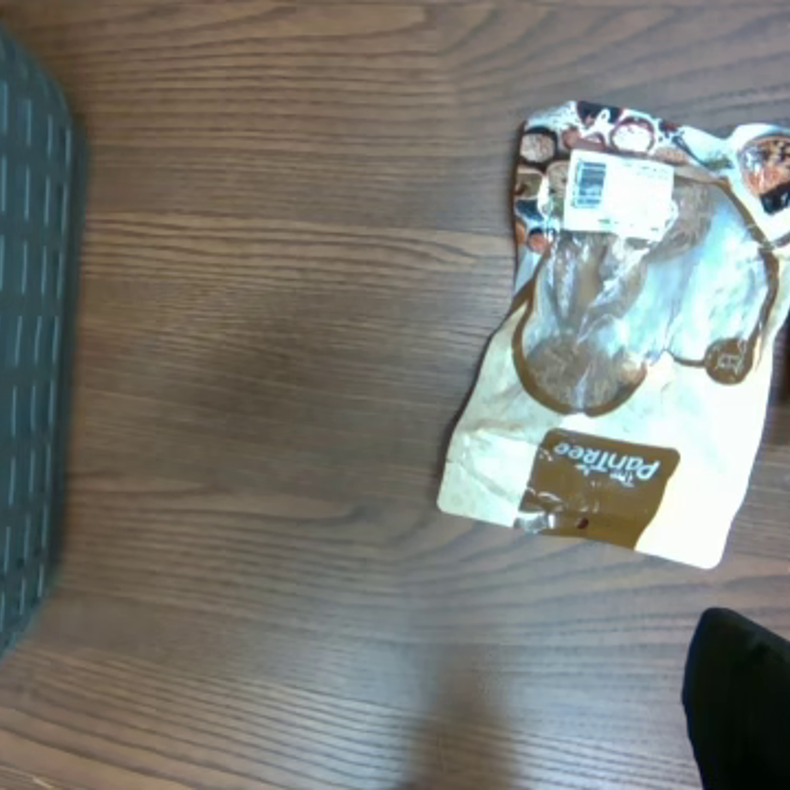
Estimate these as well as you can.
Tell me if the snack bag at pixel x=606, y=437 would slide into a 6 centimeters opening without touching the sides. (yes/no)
no

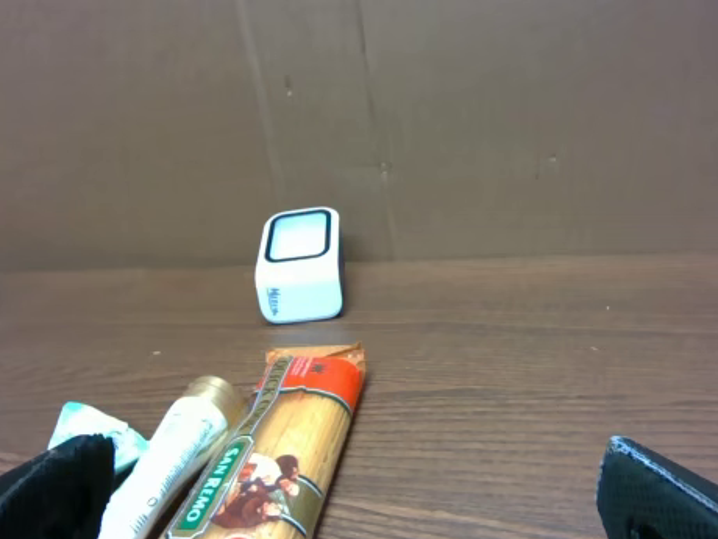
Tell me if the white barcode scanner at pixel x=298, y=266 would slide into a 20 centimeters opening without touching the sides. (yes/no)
yes

